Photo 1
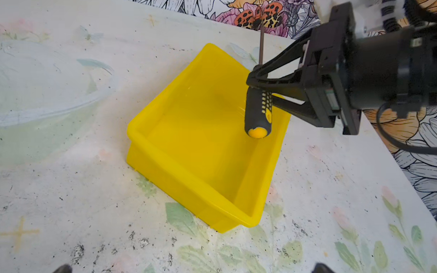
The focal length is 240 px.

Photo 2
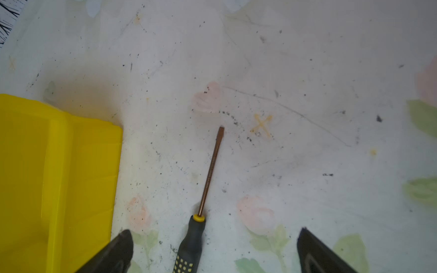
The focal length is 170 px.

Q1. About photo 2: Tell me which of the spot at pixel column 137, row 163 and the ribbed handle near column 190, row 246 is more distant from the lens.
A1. the spot at pixel column 137, row 163

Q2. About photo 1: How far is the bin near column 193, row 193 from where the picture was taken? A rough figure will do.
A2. about 254 mm

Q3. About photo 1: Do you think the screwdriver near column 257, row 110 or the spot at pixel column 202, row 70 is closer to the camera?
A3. the screwdriver near column 257, row 110

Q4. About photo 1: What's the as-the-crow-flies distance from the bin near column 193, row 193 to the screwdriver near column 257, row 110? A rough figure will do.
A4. about 105 mm

